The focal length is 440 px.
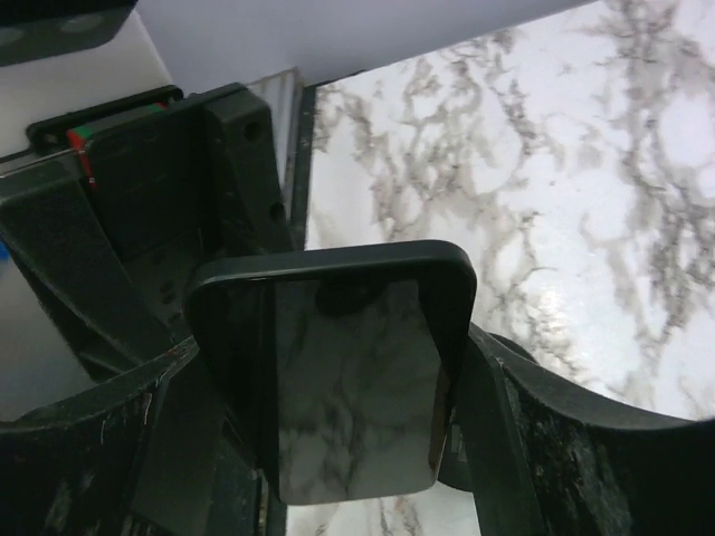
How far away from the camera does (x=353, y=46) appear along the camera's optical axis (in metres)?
0.56

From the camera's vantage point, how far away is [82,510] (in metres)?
0.07

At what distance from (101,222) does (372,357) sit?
9.7 cm

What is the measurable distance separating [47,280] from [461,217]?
0.34m

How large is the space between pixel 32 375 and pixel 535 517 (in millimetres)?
540

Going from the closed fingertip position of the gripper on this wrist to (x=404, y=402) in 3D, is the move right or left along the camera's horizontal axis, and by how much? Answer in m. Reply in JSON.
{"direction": "right", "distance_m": 0.020}

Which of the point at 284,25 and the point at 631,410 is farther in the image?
the point at 284,25

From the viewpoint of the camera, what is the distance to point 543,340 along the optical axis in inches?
12.90

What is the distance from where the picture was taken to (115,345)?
138 millimetres

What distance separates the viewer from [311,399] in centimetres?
13.6

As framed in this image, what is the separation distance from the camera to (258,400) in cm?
13.2

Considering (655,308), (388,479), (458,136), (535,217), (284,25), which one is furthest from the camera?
(284,25)

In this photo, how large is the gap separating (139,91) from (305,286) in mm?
103

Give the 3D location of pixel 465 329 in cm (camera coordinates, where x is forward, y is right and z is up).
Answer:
(11.9, 2.8, -1.6)

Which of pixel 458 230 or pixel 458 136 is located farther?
pixel 458 136

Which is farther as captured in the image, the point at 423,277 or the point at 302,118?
the point at 302,118

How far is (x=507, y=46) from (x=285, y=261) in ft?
1.57

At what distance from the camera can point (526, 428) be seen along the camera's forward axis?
77 millimetres

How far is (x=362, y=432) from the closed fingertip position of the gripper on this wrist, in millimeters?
37

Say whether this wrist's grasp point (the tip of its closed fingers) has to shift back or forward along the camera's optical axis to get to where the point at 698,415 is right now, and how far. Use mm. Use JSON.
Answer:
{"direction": "forward", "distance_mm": 126}

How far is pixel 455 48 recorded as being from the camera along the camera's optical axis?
1.644 feet

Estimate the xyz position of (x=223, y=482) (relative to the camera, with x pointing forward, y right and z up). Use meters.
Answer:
(0.369, -0.116, -0.180)

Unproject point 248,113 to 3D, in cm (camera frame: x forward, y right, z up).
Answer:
(14.7, -3.8, 5.3)

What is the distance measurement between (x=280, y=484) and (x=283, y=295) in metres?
0.10

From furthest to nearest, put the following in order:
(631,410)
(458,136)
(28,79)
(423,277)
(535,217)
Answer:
(458,136)
(535,217)
(28,79)
(423,277)
(631,410)

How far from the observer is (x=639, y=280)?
1.056ft

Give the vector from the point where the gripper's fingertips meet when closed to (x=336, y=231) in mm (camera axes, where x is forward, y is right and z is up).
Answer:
(295, -18, 59)
